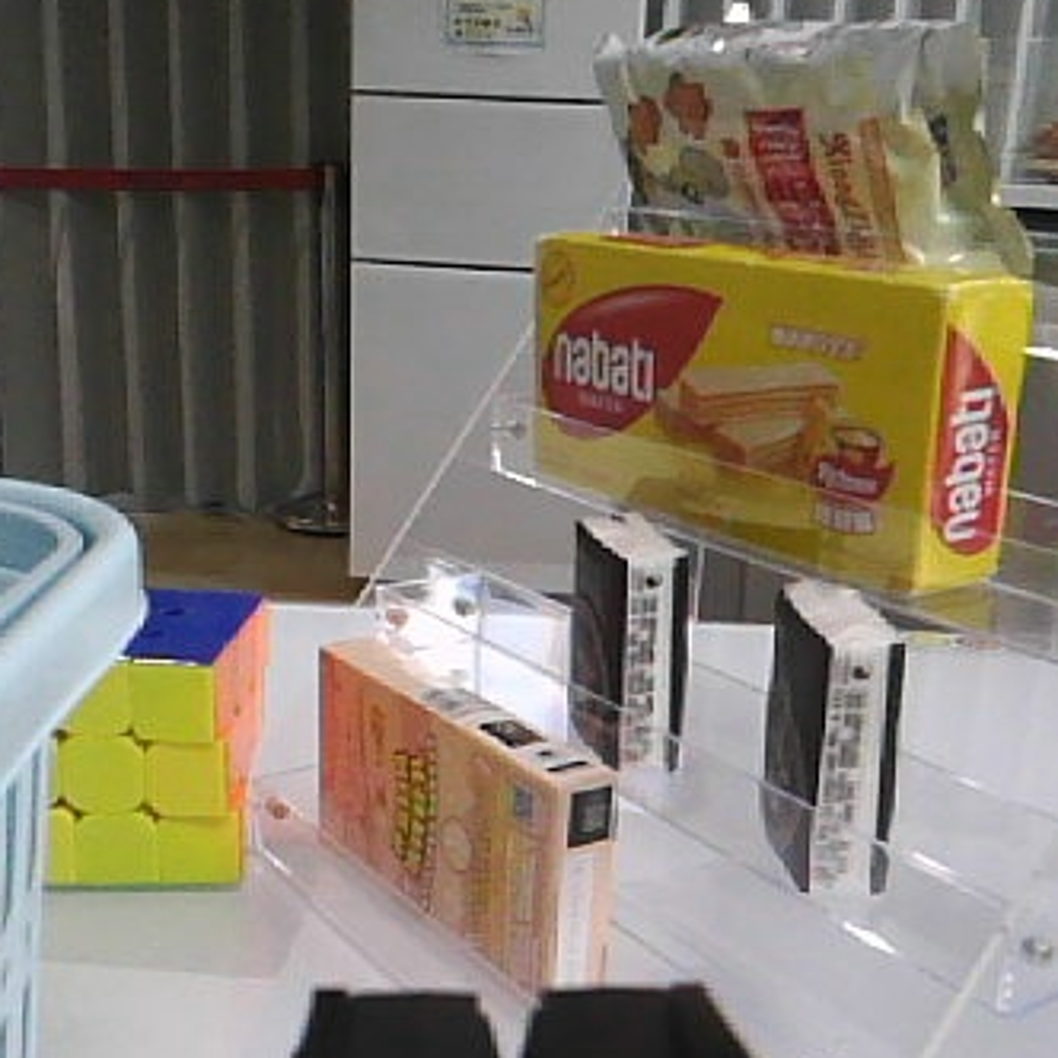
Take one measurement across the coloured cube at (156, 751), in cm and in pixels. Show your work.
Physical size ~ 11.5 cm
Endpoints: (146, 885), (170, 590)
Size in pixels = sqrt((170 - 146)**2 + (885 - 590)**2) = 296 px
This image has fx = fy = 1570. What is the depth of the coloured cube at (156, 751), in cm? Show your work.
Depth = focal length * physical size / size in pixels = 1570 * 11.5 / 296 = 61.0 cm
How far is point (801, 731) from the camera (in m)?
0.431
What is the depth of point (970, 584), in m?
0.471
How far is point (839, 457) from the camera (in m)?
0.475
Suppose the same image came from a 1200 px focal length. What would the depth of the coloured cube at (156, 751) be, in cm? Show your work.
Depth = focal length * physical size / size in pixels = 1200 * 11.5 / 296 = 46.6 cm
